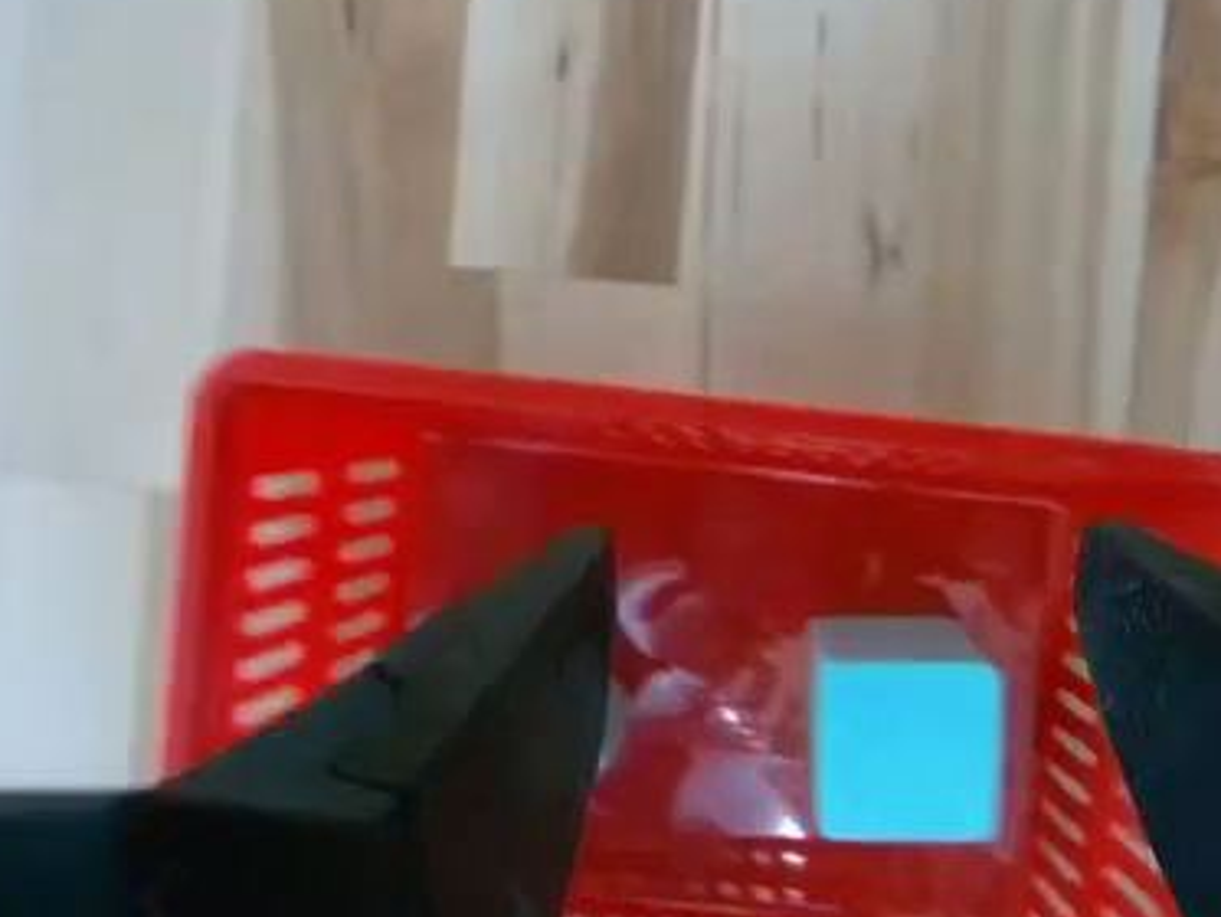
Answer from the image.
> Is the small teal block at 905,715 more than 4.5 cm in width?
No.
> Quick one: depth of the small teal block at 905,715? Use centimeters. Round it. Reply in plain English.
The small teal block at 905,715 is at a depth of 17 cm.
